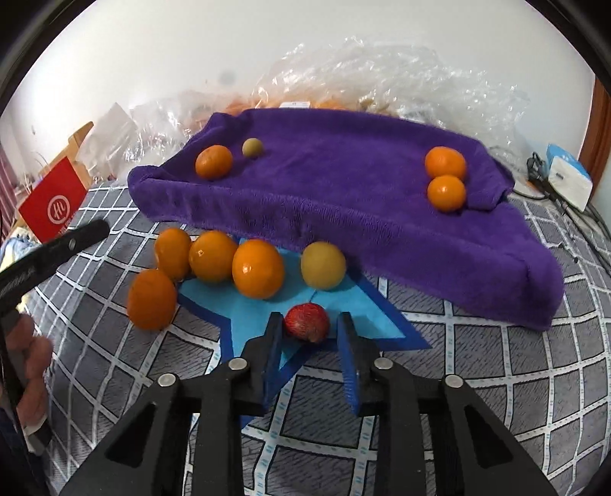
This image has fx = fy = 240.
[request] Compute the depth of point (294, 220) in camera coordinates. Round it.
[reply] 14 centimetres
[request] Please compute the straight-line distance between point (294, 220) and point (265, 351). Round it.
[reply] 8 centimetres
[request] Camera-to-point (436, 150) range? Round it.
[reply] 18 centimetres
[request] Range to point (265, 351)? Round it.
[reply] 8 centimetres
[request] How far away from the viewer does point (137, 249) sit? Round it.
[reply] 18 centimetres
